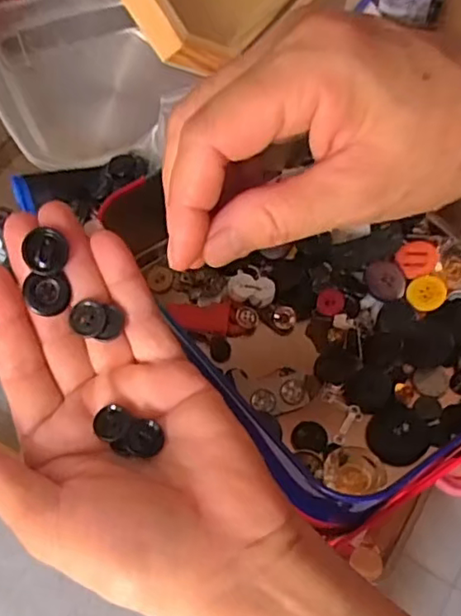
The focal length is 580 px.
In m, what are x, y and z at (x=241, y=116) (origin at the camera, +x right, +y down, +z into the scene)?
(0.003, -0.054, 0.197)

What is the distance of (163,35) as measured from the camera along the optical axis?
17.49 inches

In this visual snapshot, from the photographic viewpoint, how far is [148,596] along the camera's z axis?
0.543ft

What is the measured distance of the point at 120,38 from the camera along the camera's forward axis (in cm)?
60.9

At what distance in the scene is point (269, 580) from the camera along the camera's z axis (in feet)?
0.566

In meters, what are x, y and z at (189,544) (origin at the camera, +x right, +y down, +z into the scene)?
(-0.013, 0.076, 0.171)

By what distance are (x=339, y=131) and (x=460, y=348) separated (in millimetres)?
156

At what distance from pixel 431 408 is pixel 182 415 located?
0.478ft

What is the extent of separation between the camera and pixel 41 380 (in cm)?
22.1

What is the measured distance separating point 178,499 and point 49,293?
94 mm

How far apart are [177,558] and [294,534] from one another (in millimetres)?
41

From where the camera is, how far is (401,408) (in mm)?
290

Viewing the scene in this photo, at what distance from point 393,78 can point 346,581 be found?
0.517ft

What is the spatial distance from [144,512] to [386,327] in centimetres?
18.4

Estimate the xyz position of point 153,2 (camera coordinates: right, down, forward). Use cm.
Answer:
(-5.2, -18.7, 43.1)

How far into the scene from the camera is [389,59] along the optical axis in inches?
7.85

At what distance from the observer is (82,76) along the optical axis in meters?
0.600

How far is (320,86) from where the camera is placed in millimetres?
195
